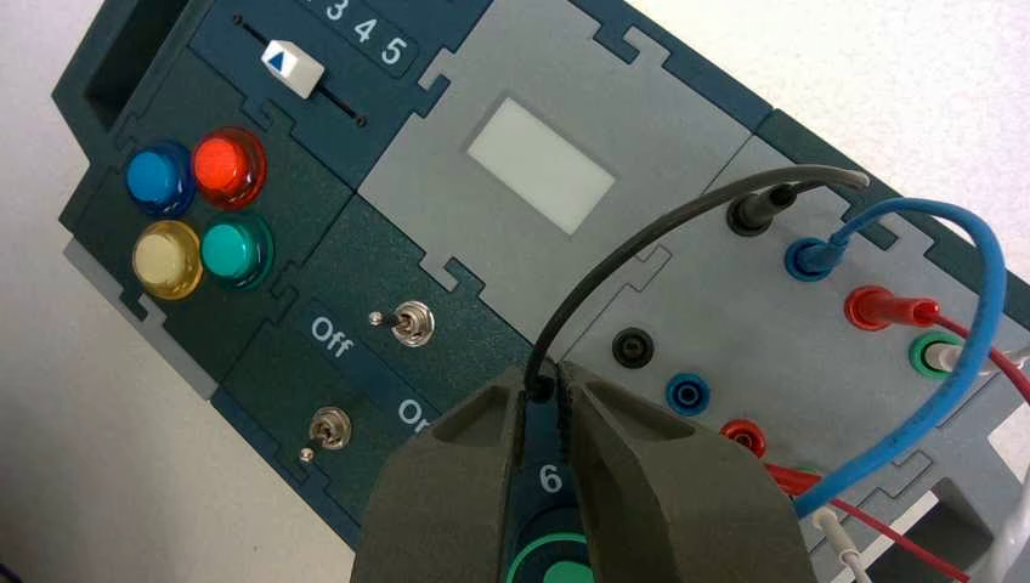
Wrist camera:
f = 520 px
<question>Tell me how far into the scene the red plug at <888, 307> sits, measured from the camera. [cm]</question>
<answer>14.3</answer>
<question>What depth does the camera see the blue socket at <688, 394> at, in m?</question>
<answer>0.170</answer>
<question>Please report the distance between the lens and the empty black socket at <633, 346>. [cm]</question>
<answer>17.3</answer>
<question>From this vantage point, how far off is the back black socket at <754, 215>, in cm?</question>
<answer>15.5</answer>
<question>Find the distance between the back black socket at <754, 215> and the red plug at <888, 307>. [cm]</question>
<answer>4.4</answer>
